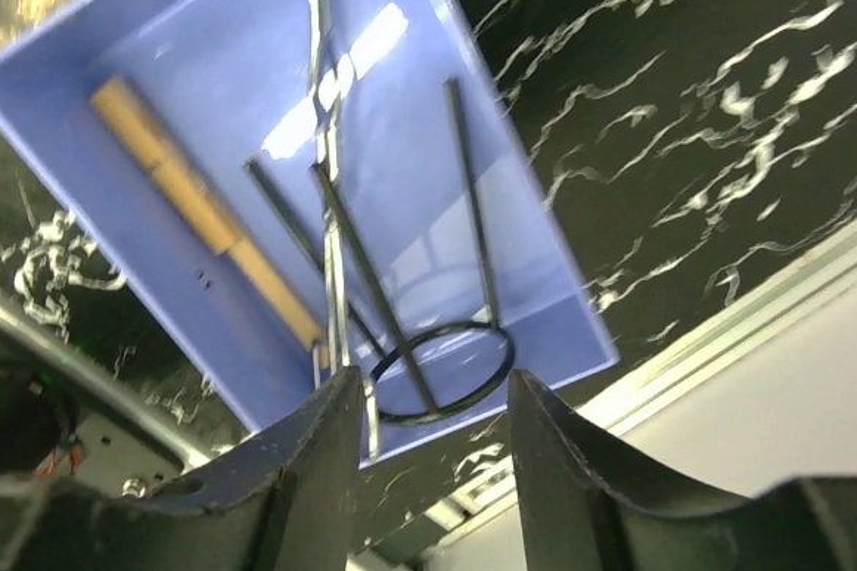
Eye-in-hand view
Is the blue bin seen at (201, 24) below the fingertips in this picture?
no

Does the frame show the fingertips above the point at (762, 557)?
yes

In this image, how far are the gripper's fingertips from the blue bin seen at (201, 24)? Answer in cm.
21.0

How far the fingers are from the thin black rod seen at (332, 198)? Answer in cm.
7.9

